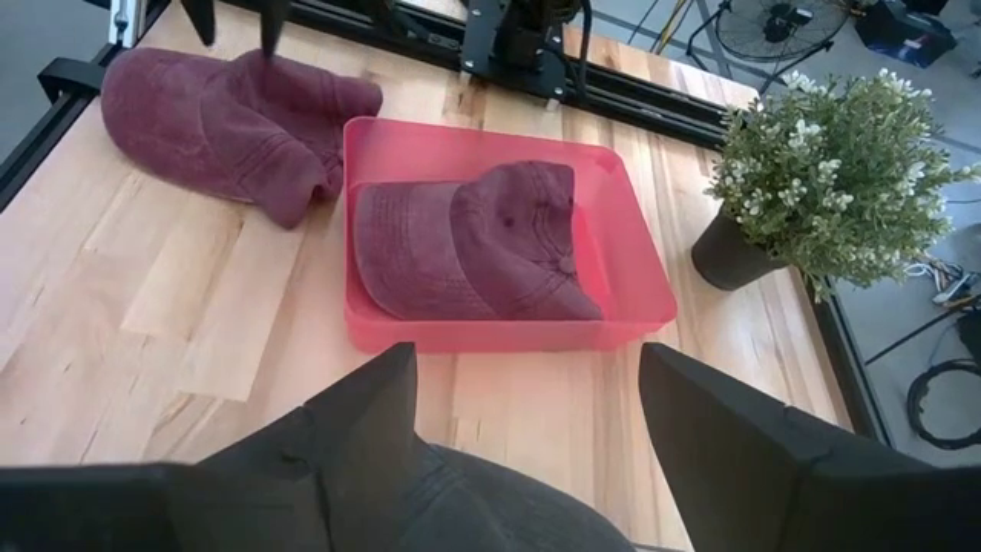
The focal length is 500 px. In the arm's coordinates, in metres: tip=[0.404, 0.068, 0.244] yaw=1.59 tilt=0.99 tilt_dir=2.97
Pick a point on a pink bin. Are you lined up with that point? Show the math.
Pink bin: pixel (629, 252)
Where the gripper would land if it went straight down: (424, 492)
Offset right in the image ≈ 0.176 m
Offset up in the image ≈ 0.222 m
Image right, in the arm's axes = (cos(yaw), sin(yaw)) = (cos(1.59), sin(1.59)) = (-0.019, 1.000)
Image up, in the arm's axes = (-sin(yaw), cos(yaw)) = (-1.000, -0.019)
Move = offset right · image right + offset up · image up = 0.176 · (-0.019, 1.000) + 0.222 · (-1.000, -0.019) = (-0.225, 0.172) m
Target = tip + move = (0.404, 0.068) + (-0.225, 0.172) = (0.179, 0.240) m
Distance to move = √((-0.225)² + 0.172²) = 0.283 m
Lined up (within 0.02 m)? 0.283 ≥ 0.02, so no
